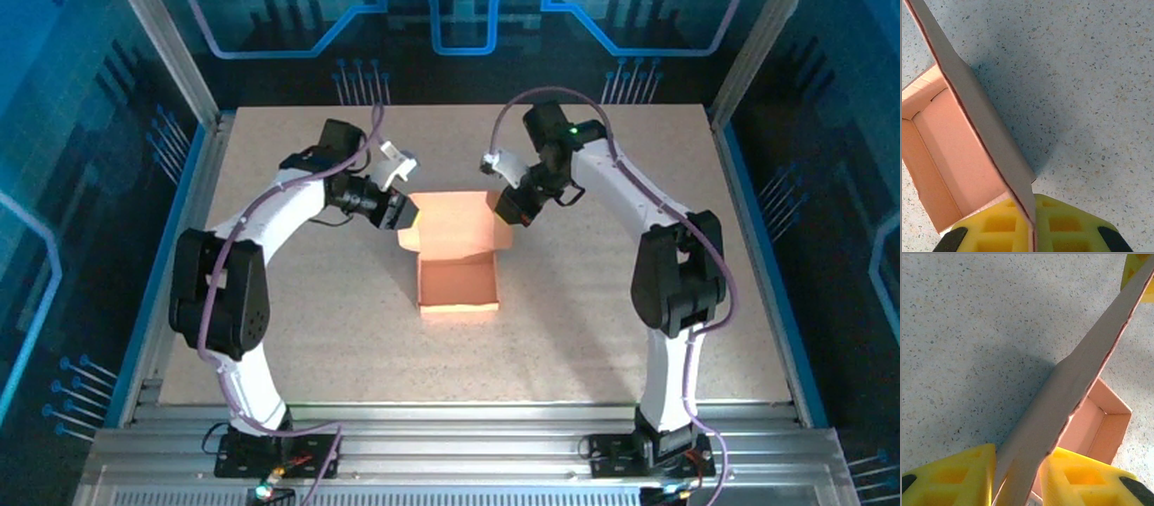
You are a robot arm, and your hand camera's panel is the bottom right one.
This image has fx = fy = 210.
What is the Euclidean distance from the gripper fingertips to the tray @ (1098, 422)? about 21.6 cm
